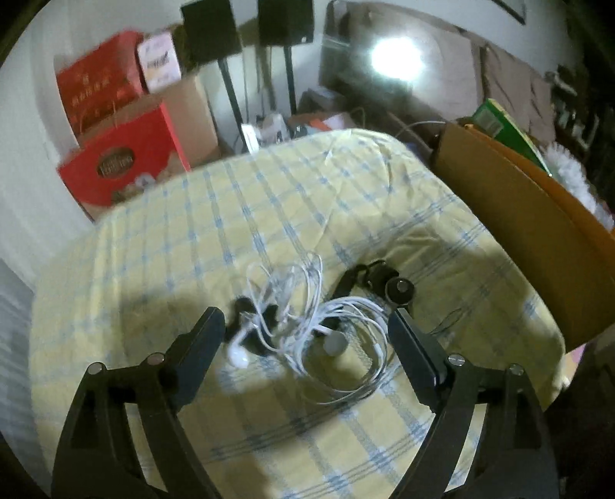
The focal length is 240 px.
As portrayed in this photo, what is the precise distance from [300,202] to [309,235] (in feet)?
0.14

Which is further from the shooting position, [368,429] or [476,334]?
[476,334]

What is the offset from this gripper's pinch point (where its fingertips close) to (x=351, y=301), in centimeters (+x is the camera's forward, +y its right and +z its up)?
(2.4, 3.1, -0.2)

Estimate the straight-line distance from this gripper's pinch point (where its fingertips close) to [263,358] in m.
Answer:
0.05

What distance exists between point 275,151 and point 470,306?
0.28 metres

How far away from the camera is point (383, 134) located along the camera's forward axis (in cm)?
31.6

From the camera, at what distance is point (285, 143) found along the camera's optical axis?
0.30 m

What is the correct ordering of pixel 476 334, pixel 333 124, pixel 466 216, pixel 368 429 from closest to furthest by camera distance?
1. pixel 368 429
2. pixel 476 334
3. pixel 466 216
4. pixel 333 124

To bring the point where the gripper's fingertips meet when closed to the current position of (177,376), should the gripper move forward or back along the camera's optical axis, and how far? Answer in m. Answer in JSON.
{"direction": "back", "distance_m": 0.068}

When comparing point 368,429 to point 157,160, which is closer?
point 368,429

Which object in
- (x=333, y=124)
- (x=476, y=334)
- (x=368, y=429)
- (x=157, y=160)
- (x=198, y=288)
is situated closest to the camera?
(x=368, y=429)

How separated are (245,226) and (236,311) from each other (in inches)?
3.27

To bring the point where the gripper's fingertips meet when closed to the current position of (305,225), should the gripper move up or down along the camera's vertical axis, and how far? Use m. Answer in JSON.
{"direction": "up", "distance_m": 0.054}

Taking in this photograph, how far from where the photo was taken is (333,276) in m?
0.18

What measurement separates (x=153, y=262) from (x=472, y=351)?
281mm

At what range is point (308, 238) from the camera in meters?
0.20

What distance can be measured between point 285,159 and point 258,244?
0.13 m

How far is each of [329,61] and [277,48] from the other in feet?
0.75

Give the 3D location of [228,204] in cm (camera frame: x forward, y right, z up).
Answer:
(23.3, -7.9, 4.5)

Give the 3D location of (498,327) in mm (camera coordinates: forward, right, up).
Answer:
(133, 153, -64)

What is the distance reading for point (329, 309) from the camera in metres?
0.15

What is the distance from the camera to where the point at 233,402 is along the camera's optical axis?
12.3cm

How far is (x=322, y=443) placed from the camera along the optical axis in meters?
0.10

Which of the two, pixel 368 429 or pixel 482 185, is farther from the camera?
pixel 482 185

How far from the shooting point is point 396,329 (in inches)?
3.95

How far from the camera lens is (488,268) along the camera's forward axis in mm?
165

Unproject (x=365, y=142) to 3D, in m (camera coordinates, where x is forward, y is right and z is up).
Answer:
(0.292, 0.081, 0.141)
